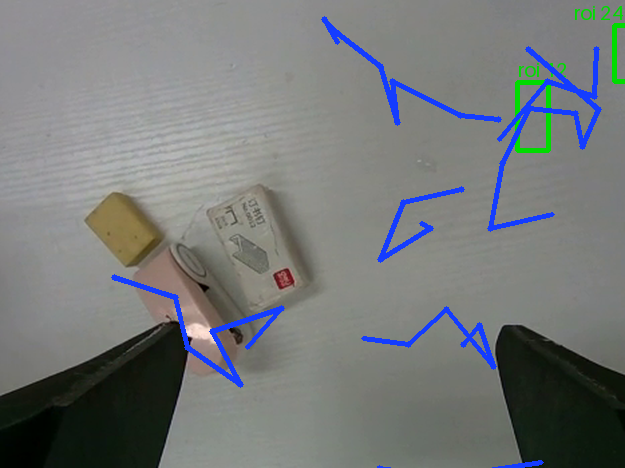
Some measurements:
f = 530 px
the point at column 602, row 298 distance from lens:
24.5 centimetres
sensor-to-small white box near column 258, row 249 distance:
25.3 centimetres
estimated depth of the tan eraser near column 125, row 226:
26.6 centimetres
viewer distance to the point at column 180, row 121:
27.6 centimetres
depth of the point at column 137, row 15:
28.0 centimetres
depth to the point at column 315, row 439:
26.2 centimetres
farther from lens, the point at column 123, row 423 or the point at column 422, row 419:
the point at column 422, row 419
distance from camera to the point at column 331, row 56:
26.6 centimetres
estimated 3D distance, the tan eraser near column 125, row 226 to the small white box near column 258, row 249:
6.9 centimetres
